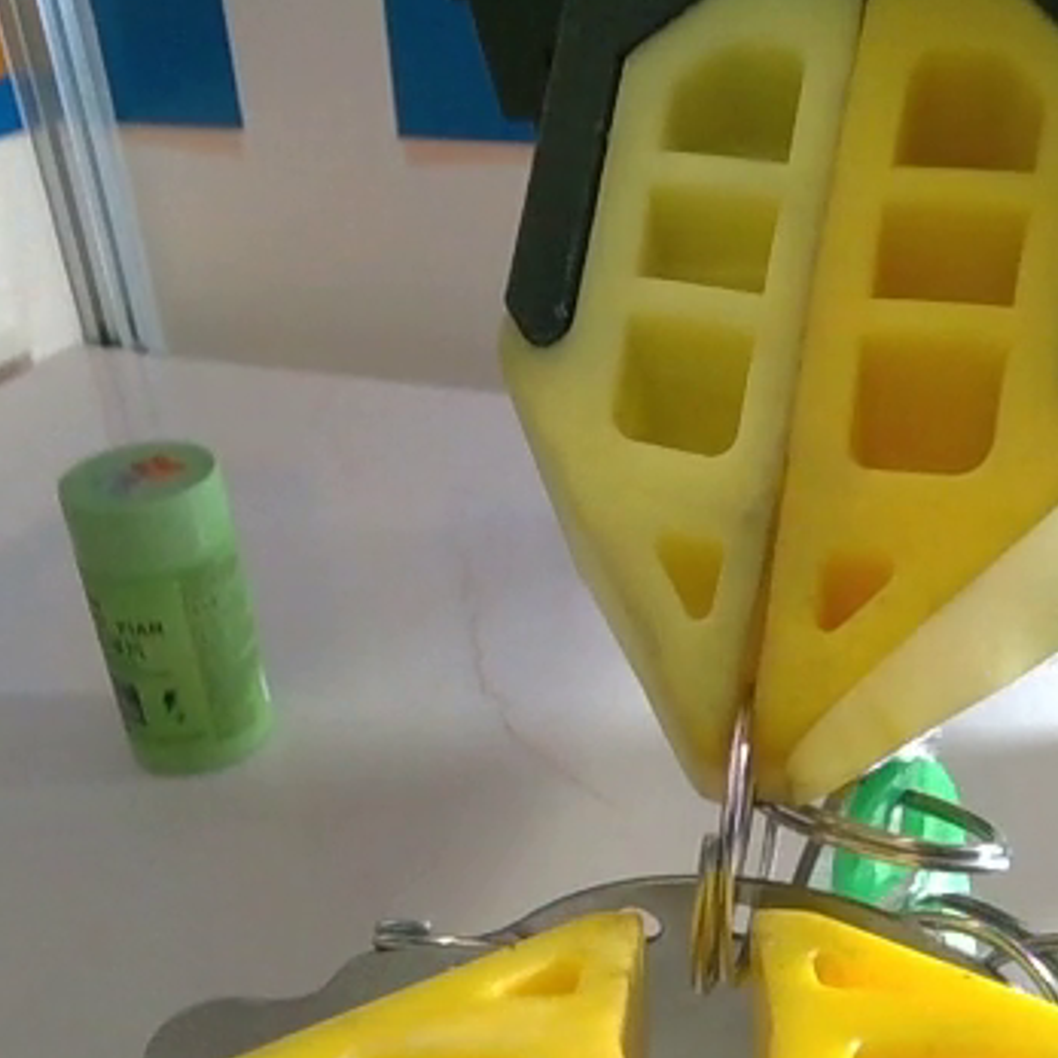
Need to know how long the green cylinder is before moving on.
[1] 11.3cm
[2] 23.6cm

1

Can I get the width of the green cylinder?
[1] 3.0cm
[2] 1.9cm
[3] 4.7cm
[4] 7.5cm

3

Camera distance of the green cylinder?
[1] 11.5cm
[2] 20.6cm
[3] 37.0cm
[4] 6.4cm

3

